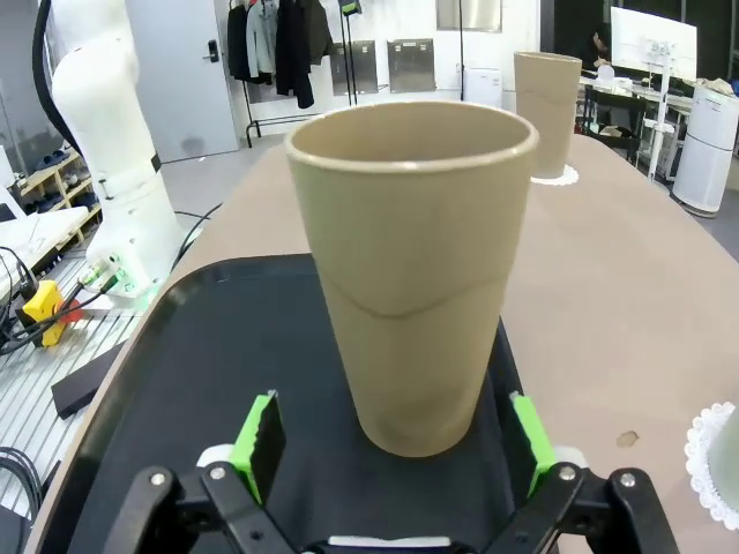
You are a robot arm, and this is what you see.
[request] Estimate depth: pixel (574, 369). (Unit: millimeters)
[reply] 245 millimeters
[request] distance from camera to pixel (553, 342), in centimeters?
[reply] 26.6 centimeters
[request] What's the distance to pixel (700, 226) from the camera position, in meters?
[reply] 0.381 meters
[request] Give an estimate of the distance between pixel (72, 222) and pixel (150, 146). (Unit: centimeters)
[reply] 42.3 centimeters
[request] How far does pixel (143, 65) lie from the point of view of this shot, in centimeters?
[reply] 309.6 centimeters
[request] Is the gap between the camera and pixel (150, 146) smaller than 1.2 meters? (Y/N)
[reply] Y
